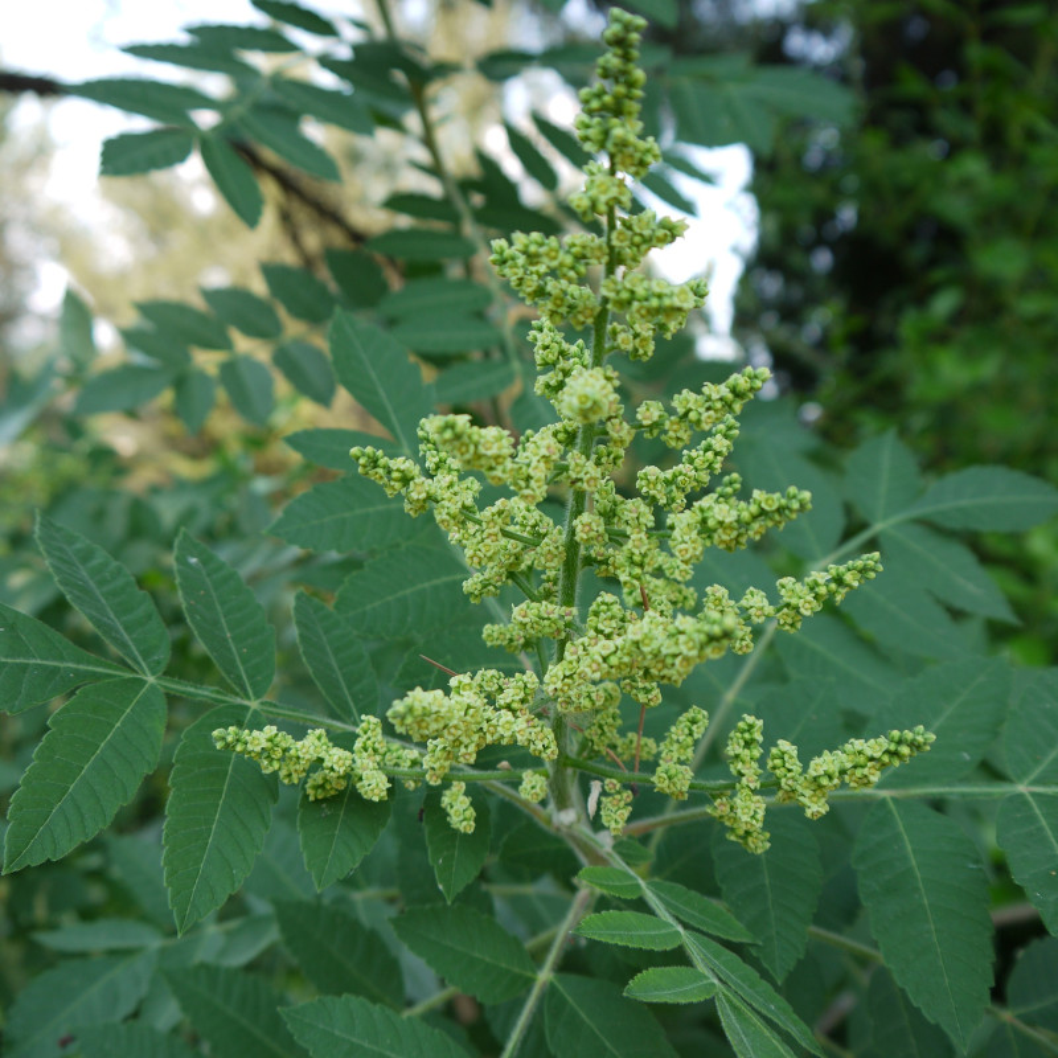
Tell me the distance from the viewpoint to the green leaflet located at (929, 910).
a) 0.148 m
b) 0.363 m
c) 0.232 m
c)

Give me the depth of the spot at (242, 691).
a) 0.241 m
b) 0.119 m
a)

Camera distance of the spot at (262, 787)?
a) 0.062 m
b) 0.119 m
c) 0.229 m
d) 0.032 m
c)

